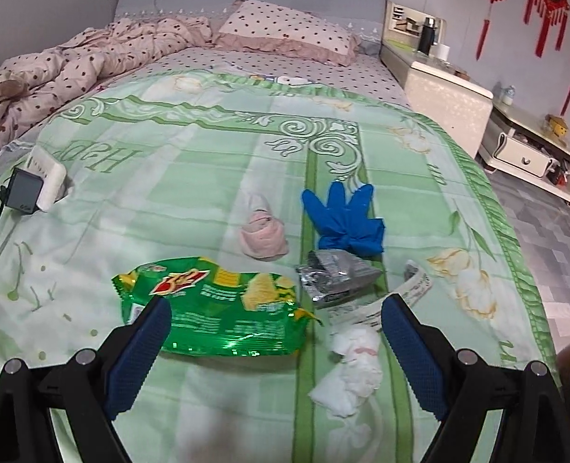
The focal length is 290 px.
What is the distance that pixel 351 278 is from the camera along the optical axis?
27.7cm

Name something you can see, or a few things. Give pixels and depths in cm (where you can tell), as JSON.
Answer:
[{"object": "green bedspread", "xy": [192, 177], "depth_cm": 40.6}, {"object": "green snack bag", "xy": [213, 307], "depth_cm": 21.2}, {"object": "crumpled white tissue", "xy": [351, 366], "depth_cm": 21.0}, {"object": "pink cloth wad", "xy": [262, 235], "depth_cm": 30.3}, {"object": "rumpled dotted quilt", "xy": [42, 88]}, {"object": "black charger", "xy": [35, 186], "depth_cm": 31.6}]

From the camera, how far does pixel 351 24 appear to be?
4.747 ft

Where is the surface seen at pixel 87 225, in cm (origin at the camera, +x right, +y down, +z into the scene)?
(-25.3, -0.5, 30.7)

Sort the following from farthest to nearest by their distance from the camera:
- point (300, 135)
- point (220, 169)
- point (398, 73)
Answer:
point (398, 73), point (300, 135), point (220, 169)

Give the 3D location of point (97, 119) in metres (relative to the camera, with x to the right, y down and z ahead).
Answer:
(-0.418, -0.247, 0.506)

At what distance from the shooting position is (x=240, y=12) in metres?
1.28

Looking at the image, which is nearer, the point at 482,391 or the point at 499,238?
the point at 482,391

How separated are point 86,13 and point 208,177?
6.802 feet

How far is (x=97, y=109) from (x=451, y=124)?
1.34 metres

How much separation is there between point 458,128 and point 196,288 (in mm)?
1328

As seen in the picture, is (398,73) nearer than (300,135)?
No

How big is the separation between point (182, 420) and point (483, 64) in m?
2.77

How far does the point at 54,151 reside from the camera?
426 millimetres

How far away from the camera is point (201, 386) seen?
0.666 ft

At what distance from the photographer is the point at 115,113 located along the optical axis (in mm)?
521

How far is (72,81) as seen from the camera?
0.70 meters

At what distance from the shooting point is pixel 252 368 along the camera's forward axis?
0.23m
